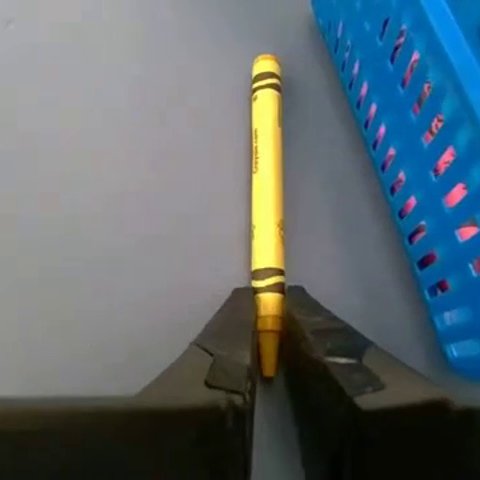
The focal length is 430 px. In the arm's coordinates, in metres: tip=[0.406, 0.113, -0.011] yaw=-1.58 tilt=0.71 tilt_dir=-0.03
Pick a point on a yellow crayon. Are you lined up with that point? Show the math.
Yellow crayon: pixel (266, 187)
Going straight down, the gripper lands at: (270, 311)
Error right in the picture ≈ -0.001 m
Error up in the picture ≈ 0.029 m
Picture right, in the arm's axes = (cos(yaw), sin(yaw)) = (cos(-1.58), sin(-1.58)) = (-0.009, -1.000)
Picture up, in the arm's axes = (-sin(yaw), cos(yaw)) = (1.000, -0.009)
Move = error right · picture right + error up · picture up = -0.001 · (-0.009, -1.000) + 0.029 · (1.000, -0.009) = (0.029, 0.001) m
New position = tip + move = (0.406, 0.113) + (0.029, 0.001) = (0.435, 0.114) m
Length of the move = √(0.029² + 0.001²) = 0.029 m
Lined up (within 0.02 m)? 0.029 ≥ 0.02, so no
